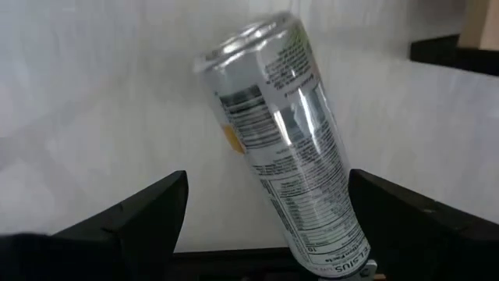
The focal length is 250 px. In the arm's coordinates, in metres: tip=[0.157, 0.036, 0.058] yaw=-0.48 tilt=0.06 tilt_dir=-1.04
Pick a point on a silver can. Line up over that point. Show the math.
Silver can: at (280, 148)
Spot straight below the gripper: (266, 160)
Error right in the image ≈ 0.006 m
Error up in the image ≈ 0.008 m
Image right, in the arm's axes = (cos(yaw), sin(yaw)) = (cos(-0.48), sin(-0.48)) = (0.887, -0.462)
Image up, in the arm's axes = (-sin(yaw), cos(yaw)) = (0.462, 0.887)
Move = error right · image right + error up · image up = 0.006 · (0.887, -0.462) + 0.008 · (0.462, 0.887) = (0.009, 0.004) m
Goal = tip + move = (0.157, 0.036) + (0.009, 0.004) = (0.166, 0.040) m
Distance to move = √(0.009² + 0.004²) = 0.010 m
Lined up before moving (within 0.02 m)? 0.010 < 0.02, so yes
